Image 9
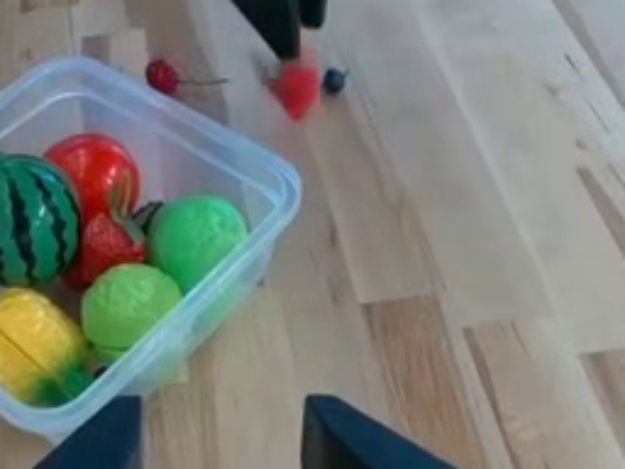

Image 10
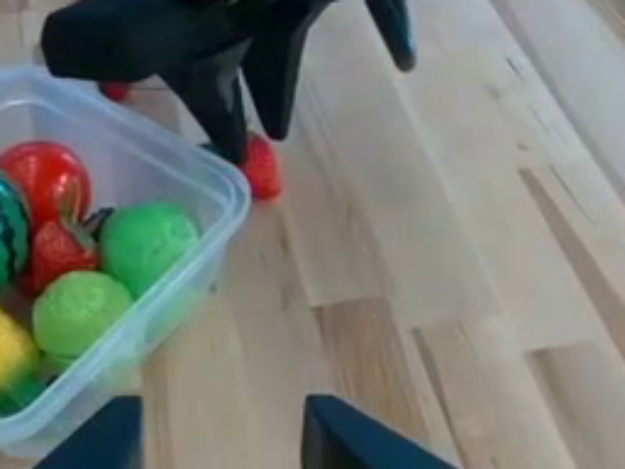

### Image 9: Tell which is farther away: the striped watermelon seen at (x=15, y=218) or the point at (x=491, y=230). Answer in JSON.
{"answer": "point at (x=491, y=230)"}

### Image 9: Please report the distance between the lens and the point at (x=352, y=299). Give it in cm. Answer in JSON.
{"answer_cm": 41.4}

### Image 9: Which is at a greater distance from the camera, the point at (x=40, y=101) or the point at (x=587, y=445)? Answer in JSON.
{"answer": "point at (x=40, y=101)"}

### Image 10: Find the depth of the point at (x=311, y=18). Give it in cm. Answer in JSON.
{"answer_cm": 39.0}

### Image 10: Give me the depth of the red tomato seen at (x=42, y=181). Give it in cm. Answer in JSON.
{"answer_cm": 37.8}

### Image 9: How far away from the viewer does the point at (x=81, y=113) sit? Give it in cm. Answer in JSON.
{"answer_cm": 44.3}

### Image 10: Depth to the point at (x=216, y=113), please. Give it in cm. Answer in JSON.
{"answer_cm": 39.2}

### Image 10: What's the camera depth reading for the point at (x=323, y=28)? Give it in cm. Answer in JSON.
{"answer_cm": 56.8}

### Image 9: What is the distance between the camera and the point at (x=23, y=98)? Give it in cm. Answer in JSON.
{"answer_cm": 41.9}

